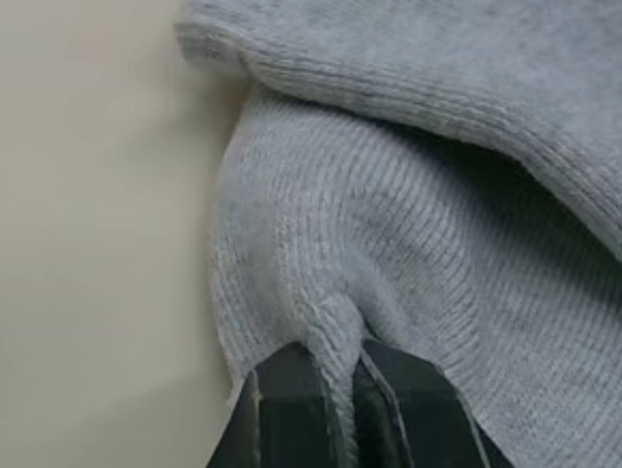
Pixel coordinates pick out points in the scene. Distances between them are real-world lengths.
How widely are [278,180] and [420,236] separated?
2.0 cm

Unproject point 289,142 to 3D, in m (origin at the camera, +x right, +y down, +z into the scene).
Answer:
(-0.003, -0.013, 0.118)

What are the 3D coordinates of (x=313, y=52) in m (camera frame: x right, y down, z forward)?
(0.000, -0.026, 0.126)

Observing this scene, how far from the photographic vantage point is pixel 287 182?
4.37 inches

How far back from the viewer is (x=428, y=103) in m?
0.120

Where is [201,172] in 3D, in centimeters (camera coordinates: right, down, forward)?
(-1.8, -1.0, 13.8)

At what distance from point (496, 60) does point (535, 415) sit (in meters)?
0.054

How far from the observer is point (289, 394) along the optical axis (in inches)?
2.96

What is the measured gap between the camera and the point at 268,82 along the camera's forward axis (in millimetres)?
126

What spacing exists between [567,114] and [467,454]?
66 mm

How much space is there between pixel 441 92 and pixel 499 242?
23 millimetres

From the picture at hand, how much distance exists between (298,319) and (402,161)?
3.4cm

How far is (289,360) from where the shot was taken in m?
0.084

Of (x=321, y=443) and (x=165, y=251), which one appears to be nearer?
(x=321, y=443)

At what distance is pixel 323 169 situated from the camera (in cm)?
11.2

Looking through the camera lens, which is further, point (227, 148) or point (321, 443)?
point (227, 148)

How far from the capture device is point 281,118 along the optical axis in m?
0.124

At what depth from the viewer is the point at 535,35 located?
144 mm

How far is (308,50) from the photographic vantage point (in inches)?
4.98

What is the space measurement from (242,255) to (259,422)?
40mm
